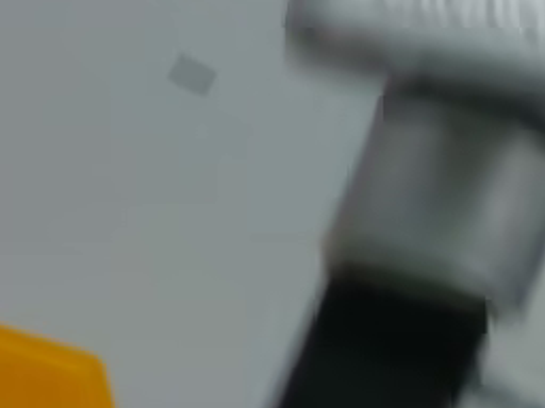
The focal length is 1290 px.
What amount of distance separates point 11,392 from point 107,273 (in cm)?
33.2

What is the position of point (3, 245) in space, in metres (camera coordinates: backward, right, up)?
(-0.922, -0.194, -0.029)

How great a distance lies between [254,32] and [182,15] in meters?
0.052

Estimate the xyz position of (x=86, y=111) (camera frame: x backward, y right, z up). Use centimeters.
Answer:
(-91.1, -13.1, 6.6)

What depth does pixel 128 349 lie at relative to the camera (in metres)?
0.913

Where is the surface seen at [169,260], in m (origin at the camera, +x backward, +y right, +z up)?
(-0.907, -0.072, -0.039)

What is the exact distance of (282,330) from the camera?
0.901 metres

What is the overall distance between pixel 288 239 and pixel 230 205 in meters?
0.046

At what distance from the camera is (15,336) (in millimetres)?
586

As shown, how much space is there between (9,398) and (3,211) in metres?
0.356

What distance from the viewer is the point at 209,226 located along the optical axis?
0.903m

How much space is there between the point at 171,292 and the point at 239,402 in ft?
0.298

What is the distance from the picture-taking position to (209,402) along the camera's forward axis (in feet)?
2.978

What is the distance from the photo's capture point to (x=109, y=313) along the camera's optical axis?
0.914 metres

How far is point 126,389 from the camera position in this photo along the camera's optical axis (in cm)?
91.5

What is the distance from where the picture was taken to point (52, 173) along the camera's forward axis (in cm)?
91.6

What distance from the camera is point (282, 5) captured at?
2.921ft
